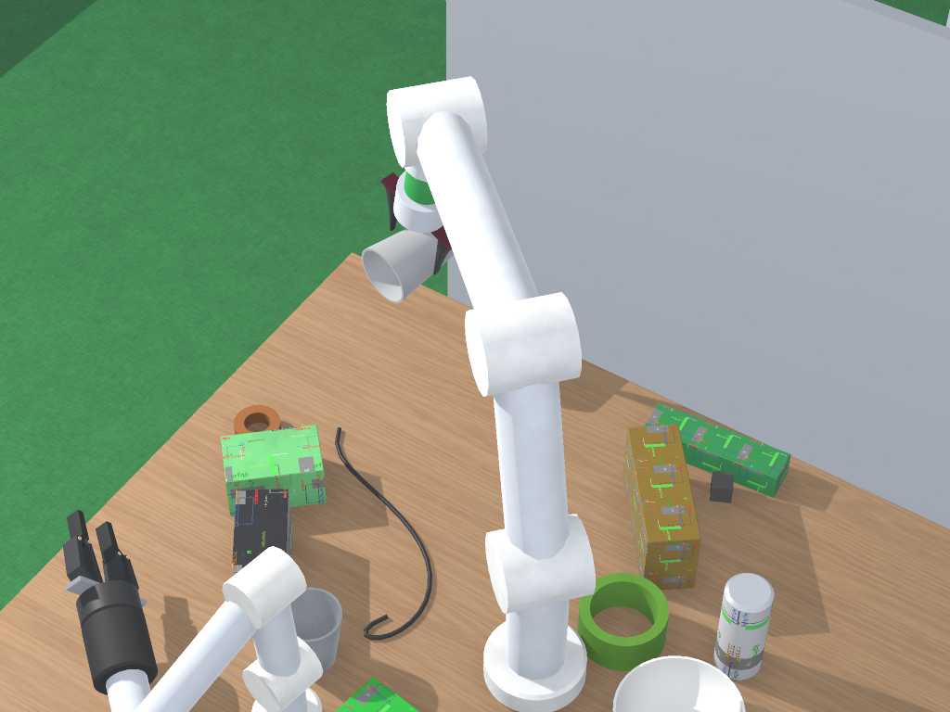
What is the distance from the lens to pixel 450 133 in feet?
7.269

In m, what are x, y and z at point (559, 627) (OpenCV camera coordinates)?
(0.090, 0.287, 2.172)

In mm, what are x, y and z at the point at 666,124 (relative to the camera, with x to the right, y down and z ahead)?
(244, -294, 2609)

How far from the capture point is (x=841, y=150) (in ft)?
8.112

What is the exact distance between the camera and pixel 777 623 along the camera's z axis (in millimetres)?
2323

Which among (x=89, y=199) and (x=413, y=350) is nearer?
(x=413, y=350)

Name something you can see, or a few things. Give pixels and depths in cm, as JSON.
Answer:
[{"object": "box", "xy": [661, 506], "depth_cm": 232.0}, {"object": "cube", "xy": [722, 487], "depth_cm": 242.5}]

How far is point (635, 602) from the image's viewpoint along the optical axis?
7.628 ft

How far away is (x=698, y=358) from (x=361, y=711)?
2.864ft

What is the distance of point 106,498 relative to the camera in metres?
3.582

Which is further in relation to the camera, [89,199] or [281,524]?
[89,199]

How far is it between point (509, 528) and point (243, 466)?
43.7 cm

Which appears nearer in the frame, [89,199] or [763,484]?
[763,484]

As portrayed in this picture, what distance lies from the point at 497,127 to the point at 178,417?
1160 mm

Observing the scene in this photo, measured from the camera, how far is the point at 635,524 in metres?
2.372

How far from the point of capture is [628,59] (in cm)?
257.4

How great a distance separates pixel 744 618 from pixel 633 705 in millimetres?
160

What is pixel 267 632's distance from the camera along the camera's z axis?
2070mm
